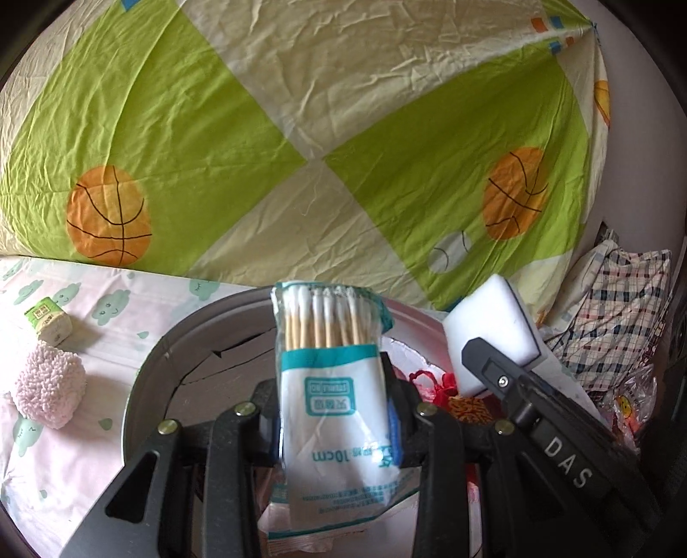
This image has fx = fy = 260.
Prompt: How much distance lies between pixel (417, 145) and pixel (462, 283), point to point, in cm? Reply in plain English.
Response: 22.1 centimeters or so.

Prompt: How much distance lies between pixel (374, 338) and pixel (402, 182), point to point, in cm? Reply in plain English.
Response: 24.4 centimeters or so.

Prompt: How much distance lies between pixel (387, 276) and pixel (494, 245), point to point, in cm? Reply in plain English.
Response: 17.8 centimeters or so.

